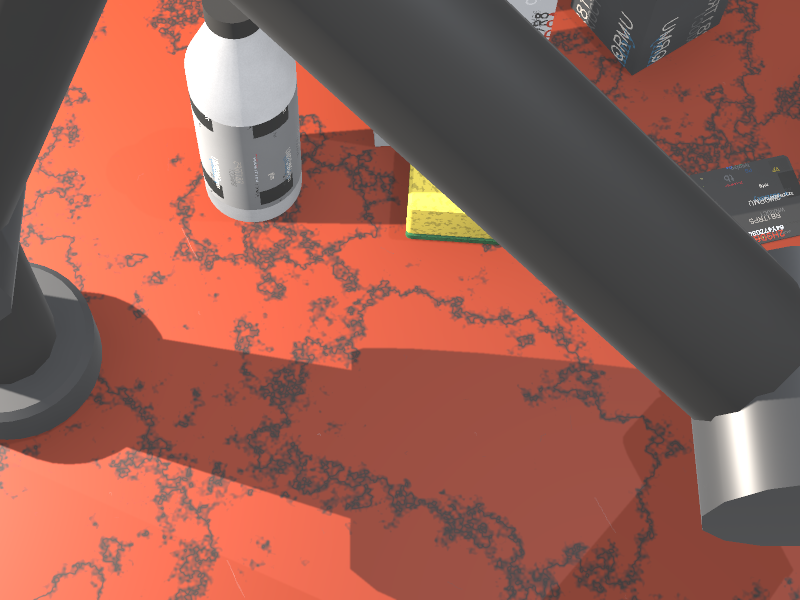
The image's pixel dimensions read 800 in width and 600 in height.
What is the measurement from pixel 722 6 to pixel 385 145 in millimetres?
230

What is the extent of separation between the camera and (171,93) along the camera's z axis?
87.1cm

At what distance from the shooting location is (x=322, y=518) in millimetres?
761

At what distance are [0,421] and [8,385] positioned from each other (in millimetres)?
19

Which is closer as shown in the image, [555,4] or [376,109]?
[376,109]

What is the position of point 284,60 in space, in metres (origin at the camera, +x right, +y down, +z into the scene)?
(-0.059, -0.122, 0.725)

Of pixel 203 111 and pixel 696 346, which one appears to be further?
pixel 203 111

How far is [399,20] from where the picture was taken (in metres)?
0.395

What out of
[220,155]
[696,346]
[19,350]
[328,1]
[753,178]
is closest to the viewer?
[328,1]

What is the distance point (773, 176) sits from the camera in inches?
33.84

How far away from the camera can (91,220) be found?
83.2 centimetres

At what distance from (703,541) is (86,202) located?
15.80 inches

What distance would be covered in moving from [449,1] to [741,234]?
0.118 m

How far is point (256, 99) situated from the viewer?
0.722m

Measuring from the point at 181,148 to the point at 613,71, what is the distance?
0.272 m

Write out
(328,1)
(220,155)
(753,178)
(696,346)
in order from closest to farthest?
1. (328,1)
2. (696,346)
3. (220,155)
4. (753,178)

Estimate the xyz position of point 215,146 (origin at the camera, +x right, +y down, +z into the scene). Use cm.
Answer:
(-9.9, -8.3, 76.5)

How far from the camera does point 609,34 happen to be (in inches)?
34.80

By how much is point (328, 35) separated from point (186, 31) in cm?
51.4

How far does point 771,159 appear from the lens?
86.5 centimetres

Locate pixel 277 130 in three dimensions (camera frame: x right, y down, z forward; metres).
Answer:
(-0.065, -0.090, 0.756)

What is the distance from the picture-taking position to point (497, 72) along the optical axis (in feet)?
1.319
